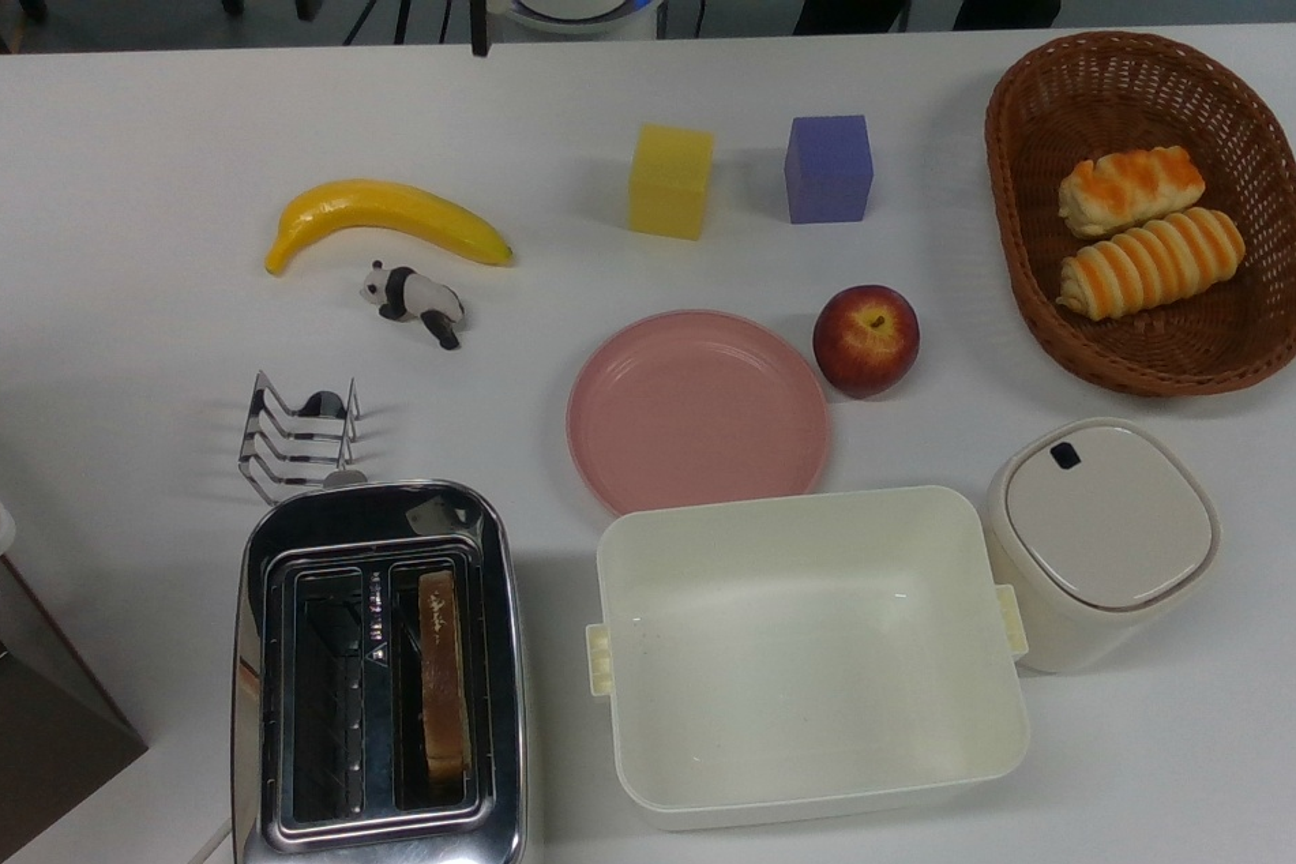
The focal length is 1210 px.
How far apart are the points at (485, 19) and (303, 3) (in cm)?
9.5
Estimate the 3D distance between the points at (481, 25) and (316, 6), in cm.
9.5
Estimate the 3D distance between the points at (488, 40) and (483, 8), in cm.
1.8
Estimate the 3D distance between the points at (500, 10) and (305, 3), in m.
0.10
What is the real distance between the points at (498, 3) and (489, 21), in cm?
1.2
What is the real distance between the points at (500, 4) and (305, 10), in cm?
10.3
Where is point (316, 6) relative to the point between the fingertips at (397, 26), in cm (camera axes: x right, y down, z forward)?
-4.2, -1.1, 0.0
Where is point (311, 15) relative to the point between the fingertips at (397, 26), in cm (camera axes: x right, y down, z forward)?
-4.4, -0.4, -0.3
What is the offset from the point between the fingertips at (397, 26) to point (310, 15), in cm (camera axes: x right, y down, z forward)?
-4.4, -0.3, -0.6
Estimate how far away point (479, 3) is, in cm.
60.0
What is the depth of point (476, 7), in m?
0.60
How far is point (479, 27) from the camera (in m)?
0.61
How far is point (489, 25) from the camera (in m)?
0.61
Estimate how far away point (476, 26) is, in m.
0.61
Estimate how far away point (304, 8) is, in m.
0.62
